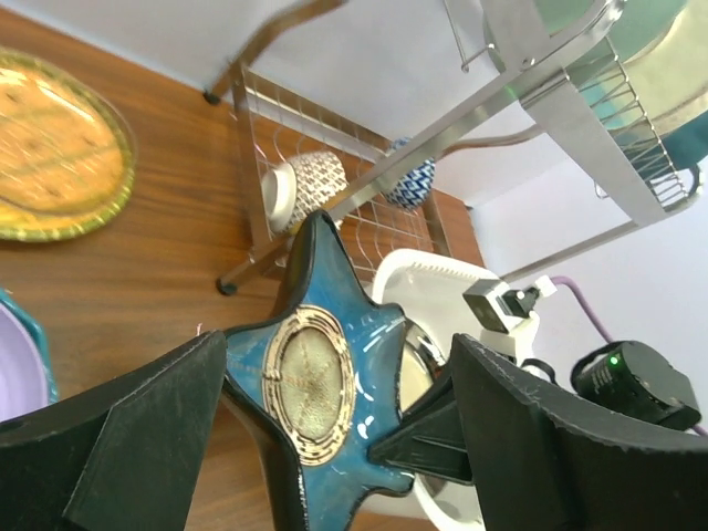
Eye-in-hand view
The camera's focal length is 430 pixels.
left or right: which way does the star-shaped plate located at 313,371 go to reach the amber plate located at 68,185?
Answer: Left.
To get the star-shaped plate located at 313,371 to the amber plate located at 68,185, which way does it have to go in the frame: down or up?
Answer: Up.
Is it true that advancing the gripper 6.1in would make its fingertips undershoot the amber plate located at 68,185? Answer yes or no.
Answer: Yes.
